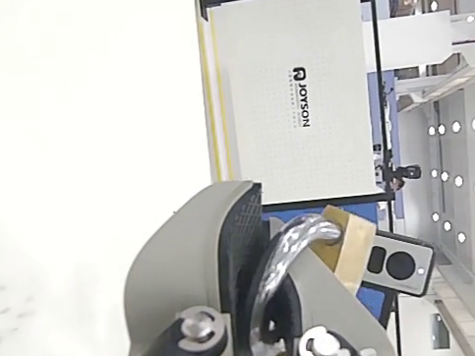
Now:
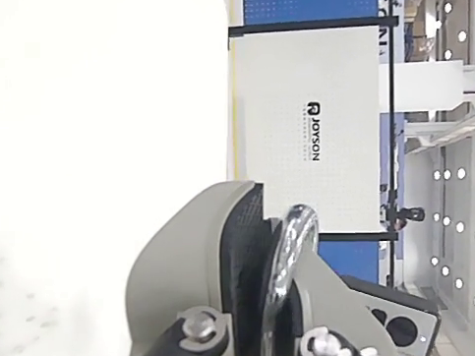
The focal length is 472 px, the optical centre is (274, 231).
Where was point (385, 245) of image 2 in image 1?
[383, 205]
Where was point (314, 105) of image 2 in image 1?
[299, 70]
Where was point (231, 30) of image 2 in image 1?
[206, 1]
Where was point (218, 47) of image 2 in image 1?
[187, 20]
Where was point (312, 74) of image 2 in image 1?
[294, 38]
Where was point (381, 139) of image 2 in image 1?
[370, 99]
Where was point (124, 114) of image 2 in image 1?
[85, 97]
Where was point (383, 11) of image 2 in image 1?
out of view
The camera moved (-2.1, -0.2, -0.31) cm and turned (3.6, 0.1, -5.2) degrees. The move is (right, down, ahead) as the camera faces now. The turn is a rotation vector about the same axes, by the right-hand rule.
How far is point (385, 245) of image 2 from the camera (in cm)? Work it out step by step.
Same point in image 1: (383, 205)
Lens distortion: small
With the camera's turn undone = (383, 205) rotated by (-3.6, -0.1, 5.2) degrees = (383, 245)
Disparity in x = 383 - 385 = -2 px, too small to triangulate
Estimated depth ≈ 330.5 cm
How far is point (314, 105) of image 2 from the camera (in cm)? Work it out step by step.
Same point in image 1: (299, 70)
Lens distortion: small
With the camera's turn undone = (299, 70) rotated by (-3.6, -0.1, 5.2) degrees = (311, 105)
Disparity in x = 311 - 314 = -3 px, too small to triangulate
Estimated depth ≈ 305.1 cm
